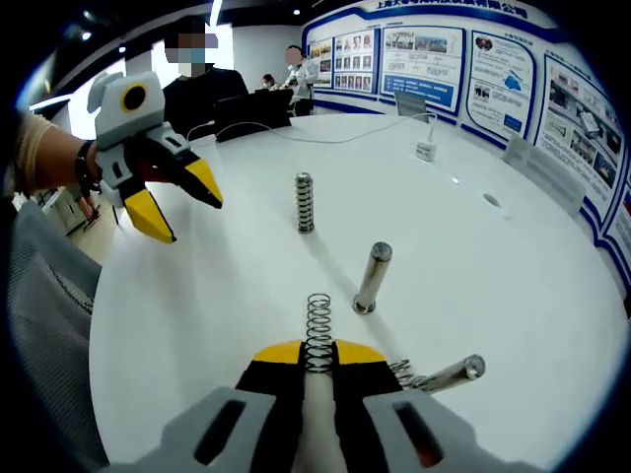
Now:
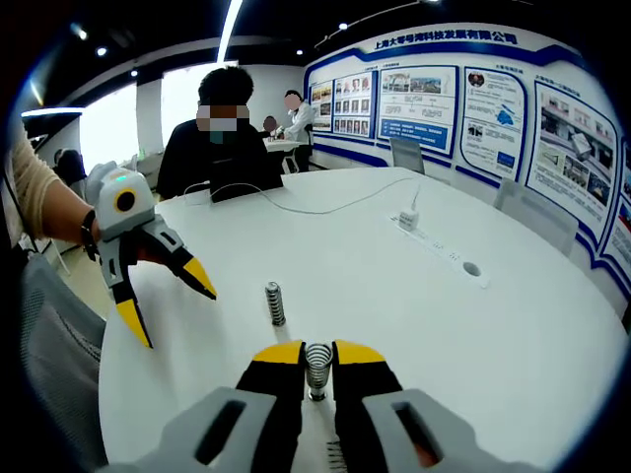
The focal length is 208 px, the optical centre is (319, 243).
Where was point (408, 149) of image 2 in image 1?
[413, 104]
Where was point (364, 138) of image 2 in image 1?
[366, 93]
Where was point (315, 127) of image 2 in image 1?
[314, 84]
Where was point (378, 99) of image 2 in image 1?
[380, 55]
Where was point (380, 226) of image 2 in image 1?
[397, 155]
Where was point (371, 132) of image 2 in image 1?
[373, 88]
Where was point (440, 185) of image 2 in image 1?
[448, 134]
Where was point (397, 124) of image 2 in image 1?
[401, 80]
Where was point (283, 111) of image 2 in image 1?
[282, 69]
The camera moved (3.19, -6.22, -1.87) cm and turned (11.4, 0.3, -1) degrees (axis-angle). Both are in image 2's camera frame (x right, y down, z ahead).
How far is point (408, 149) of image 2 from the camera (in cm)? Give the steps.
Match in image 1: (413, 104)
Lens distortion: too large to triangulate
Depth by eye: about 174.7 cm
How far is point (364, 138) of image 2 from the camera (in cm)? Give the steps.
Match in image 1: (366, 93)
Lens distortion: too large to triangulate
Depth by eye: about 272.2 cm
